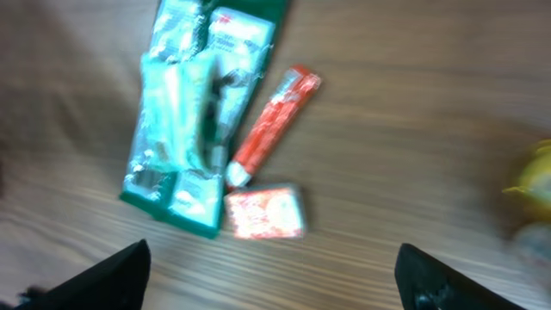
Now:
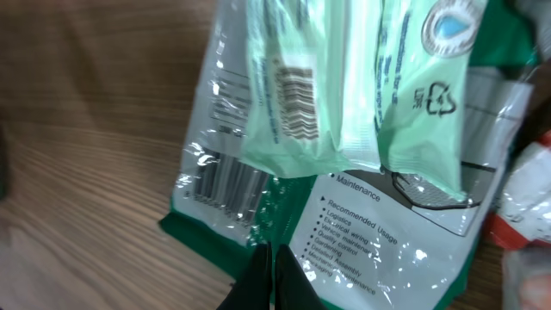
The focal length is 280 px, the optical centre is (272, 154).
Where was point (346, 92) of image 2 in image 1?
[176, 148]
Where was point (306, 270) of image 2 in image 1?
[180, 207]
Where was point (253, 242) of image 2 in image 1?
[158, 198]
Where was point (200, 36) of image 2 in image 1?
[134, 116]
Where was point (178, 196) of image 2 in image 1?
[127, 184]
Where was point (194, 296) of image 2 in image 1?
[136, 235]
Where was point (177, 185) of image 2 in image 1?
[126, 179]
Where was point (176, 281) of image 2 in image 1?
[126, 229]
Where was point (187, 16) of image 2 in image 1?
[128, 108]
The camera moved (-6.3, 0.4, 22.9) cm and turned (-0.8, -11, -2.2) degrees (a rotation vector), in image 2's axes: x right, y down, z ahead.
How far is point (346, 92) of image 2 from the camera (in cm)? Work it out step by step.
Same point in image 1: (176, 148)
Lens distortion: small
Without the rotation = (176, 148) rotated by (0.8, 11, 2.2) degrees = (233, 142)
Parallax in x = 233 - 346 = -113 px
Pixels from centre = 233 - 272 = -39 px
Depth = (focal length * move right - pixels from centre * move ahead) / parallax = (280 * (-6.3) - (-39) * 22.9) / (-113) = (-1764 - (-893.1)) / (-113) = -870.9 / (-113) = 7.7 cm
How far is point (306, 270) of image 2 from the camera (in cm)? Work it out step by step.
Same point in image 1: (180, 207)
Lens distortion: small
Without the rotation = (180, 207) rotated by (0.8, 11, 2.2) degrees = (235, 198)
Parallax in y = 198 - 270 = -72 px
Pixels from centre = 198 - 154 = 44 px
Depth = (focal length * move down - pixels from centre * move ahead) / parallax = (280 * 0.4 - 44 * 22.9) / (-72) = (112 - 1007.6) / (-72) = -895.6 / (-72) = 12.4 cm
